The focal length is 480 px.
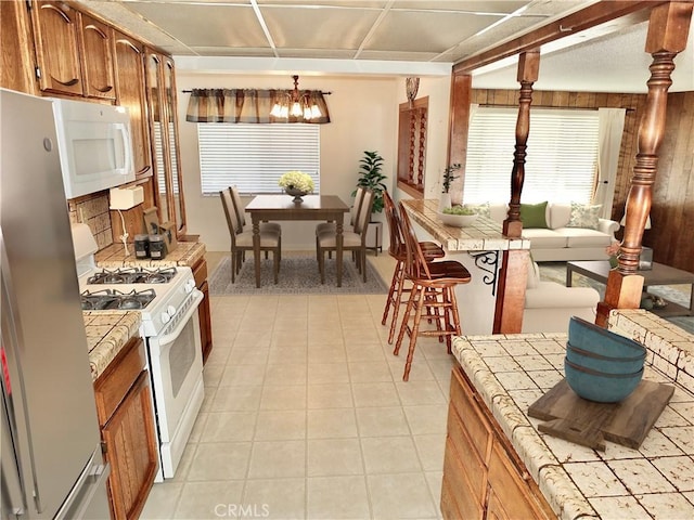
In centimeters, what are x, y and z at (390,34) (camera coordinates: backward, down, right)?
(-288, -136, 26)

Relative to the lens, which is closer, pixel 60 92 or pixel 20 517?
pixel 20 517

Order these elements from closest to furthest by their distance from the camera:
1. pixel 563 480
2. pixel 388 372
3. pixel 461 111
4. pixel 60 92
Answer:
pixel 563 480 → pixel 60 92 → pixel 388 372 → pixel 461 111

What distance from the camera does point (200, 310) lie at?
3.16 metres

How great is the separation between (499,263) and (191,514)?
7.23 ft

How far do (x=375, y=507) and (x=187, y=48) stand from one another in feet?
10.2

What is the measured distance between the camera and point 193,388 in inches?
103

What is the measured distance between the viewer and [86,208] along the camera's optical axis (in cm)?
269

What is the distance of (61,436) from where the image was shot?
122 centimetres

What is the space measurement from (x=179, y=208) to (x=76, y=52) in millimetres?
1652

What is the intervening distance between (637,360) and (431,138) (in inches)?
155

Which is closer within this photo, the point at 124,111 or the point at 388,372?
the point at 124,111

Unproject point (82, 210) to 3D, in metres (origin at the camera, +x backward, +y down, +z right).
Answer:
(-2.65, -0.27, -1.46)

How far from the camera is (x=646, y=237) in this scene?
6328 mm

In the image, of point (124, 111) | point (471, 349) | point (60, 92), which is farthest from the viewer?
point (124, 111)

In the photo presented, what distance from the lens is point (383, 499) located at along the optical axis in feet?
6.89

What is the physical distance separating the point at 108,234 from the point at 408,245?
6.18 ft

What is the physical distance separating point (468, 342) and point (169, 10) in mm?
2107

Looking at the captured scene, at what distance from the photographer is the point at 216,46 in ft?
10.8

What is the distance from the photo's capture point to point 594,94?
6.33m

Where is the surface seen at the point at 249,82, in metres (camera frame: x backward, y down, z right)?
(-6.16, -2.29, -1.25)

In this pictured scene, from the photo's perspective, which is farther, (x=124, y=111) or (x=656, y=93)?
(x=124, y=111)

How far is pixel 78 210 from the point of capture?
2.60 meters
